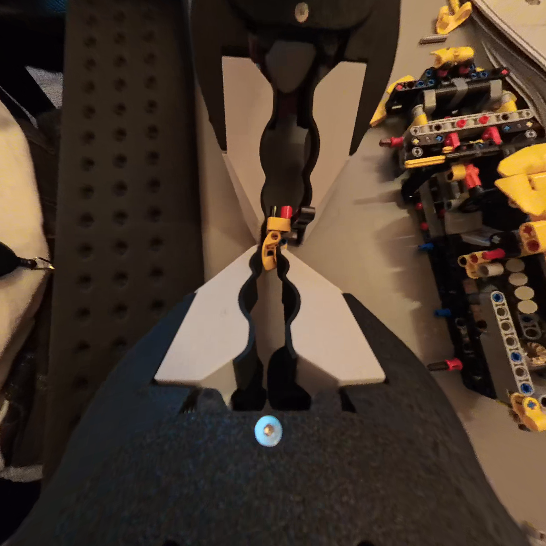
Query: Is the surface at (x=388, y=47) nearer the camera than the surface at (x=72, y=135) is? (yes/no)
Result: yes
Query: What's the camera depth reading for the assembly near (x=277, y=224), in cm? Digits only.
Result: 14.4
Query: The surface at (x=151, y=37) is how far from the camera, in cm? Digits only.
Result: 18.2
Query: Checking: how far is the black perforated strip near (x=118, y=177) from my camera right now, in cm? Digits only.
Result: 16.3
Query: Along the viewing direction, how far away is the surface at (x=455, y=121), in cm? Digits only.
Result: 16.2
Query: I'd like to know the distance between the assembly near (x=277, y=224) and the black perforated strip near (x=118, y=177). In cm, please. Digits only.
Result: 12.1
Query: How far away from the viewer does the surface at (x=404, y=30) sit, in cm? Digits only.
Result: 20.7
